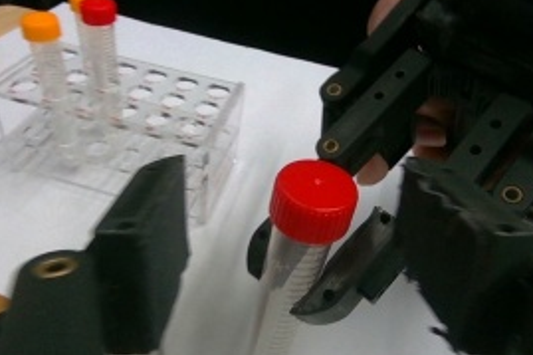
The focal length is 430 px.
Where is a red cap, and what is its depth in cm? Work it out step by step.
Position in the image: (316, 191)
Endpoints: (274, 189), (351, 214)
Span in pixels = sqrt((351 - 274)^2 + (214 - 189)^2) = 81 px
Actual span ≈ 2.0 cm
Depth = focal length * actual span / span in pixels = 430 * 2.0 / 81 = 10.6 cm
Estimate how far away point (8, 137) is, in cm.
30.3
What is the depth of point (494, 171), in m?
0.130
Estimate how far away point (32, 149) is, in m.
0.314
